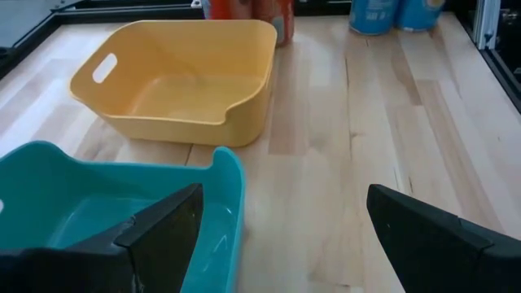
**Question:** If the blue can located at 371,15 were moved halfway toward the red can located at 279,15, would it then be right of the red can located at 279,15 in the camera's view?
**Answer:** Yes.

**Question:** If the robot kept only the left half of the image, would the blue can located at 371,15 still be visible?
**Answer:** No.

